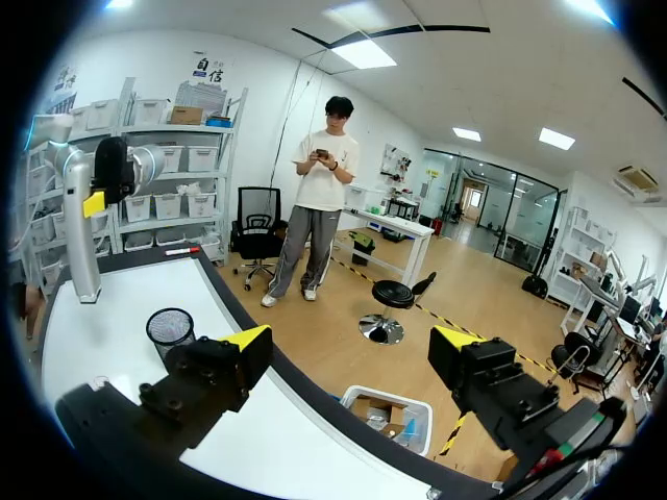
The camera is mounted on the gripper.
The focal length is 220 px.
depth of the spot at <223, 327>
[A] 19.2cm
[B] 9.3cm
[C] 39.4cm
C
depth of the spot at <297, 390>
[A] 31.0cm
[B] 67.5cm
A
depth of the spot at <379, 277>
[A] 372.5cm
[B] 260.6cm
B
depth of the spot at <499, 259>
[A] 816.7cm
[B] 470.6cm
B
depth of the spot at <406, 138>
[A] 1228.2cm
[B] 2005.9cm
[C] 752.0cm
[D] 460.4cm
D
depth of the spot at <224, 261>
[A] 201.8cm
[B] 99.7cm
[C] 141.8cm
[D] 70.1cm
A
